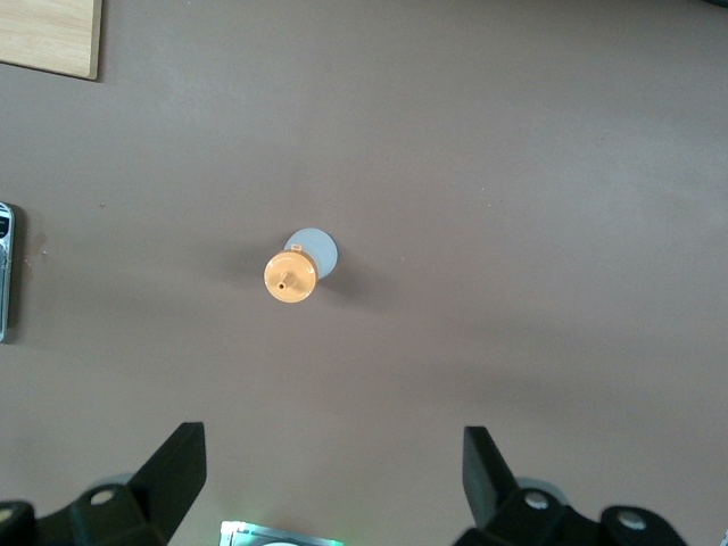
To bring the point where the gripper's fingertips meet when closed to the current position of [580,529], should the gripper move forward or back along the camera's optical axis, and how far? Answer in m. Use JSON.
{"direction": "back", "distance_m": 0.063}

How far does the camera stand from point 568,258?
598mm

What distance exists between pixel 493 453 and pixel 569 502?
0.682m

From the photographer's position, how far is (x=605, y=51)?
0.545 meters

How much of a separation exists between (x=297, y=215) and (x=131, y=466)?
18.54 inches

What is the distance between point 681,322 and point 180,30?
77.7 centimetres

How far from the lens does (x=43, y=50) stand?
54.0 centimetres

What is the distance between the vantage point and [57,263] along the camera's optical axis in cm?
61.2

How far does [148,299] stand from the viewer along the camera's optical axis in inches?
24.40

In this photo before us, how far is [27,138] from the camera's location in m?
0.578

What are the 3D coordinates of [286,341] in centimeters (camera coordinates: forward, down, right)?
(62.9, 9.5, -11.5)

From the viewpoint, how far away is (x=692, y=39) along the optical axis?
1.776 ft

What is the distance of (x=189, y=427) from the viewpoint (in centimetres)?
14.8

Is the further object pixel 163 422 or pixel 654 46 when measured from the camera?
pixel 163 422

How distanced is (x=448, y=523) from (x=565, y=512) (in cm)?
67.8

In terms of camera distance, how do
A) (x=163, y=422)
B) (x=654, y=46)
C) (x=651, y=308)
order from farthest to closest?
(x=163, y=422)
(x=651, y=308)
(x=654, y=46)

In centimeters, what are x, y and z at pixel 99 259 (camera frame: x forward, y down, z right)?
(61.0, -2.1, -37.3)

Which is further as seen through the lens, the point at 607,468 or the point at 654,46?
the point at 607,468

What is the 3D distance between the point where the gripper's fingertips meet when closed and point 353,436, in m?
0.526

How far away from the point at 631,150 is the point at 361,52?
0.372 metres

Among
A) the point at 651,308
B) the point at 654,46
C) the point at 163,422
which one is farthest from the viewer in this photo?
the point at 163,422

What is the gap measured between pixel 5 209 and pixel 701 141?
917 mm

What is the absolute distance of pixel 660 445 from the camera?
0.651 m

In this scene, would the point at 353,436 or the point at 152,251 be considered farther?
the point at 353,436

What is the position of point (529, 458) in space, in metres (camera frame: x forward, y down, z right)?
(0.659, 0.278, 0.245)

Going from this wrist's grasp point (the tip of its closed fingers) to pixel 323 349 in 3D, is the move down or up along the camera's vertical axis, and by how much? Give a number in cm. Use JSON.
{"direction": "down", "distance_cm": 4.7}

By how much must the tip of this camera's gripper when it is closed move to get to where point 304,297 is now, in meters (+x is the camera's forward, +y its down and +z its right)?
(0.288, -0.037, -0.053)
